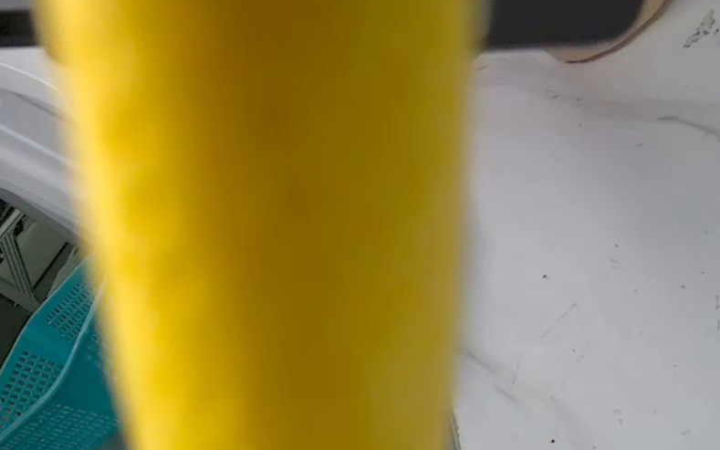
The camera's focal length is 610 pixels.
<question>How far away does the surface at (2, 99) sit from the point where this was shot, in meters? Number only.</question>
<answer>0.325</answer>
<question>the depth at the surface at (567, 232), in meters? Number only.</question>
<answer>0.395</answer>
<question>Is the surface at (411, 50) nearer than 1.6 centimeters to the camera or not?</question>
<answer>No</answer>
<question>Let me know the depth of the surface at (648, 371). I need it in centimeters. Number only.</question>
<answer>31.3</answer>
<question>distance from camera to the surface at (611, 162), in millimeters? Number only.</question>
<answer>400</answer>
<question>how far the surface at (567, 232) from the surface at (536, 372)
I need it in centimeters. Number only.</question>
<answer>8.7</answer>
